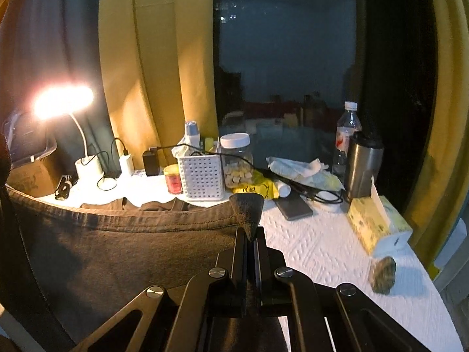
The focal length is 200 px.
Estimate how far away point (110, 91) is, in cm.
40.9
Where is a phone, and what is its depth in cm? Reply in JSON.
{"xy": [293, 207], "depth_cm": 42.6}
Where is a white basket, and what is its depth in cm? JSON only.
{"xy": [200, 173], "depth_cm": 43.1}
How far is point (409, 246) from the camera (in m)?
0.292
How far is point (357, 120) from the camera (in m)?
0.429
